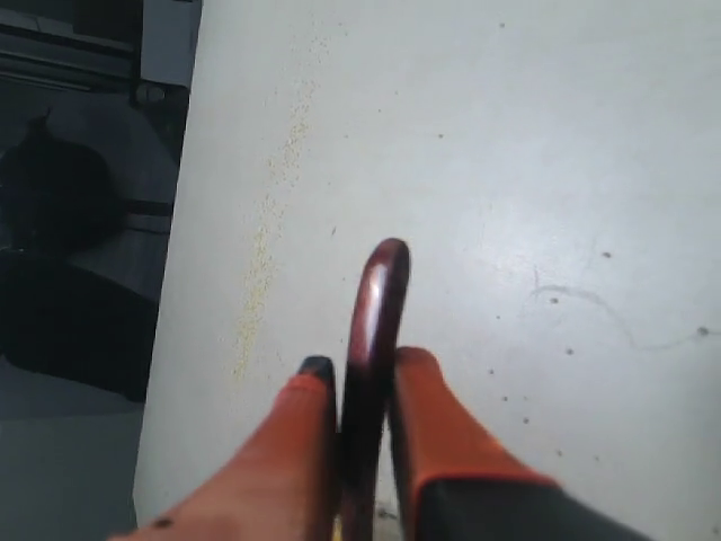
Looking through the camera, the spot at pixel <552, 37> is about 17.3 centimetres away.
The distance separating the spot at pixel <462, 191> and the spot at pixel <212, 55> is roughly 51.1 centimetres.
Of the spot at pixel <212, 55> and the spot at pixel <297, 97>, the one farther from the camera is the spot at pixel <212, 55>.
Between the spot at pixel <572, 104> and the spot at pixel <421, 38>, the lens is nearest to the spot at pixel <572, 104>.
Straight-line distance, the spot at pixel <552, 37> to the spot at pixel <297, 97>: 22.2 centimetres.
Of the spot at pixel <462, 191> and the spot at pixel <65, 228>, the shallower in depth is the spot at pixel <462, 191>.
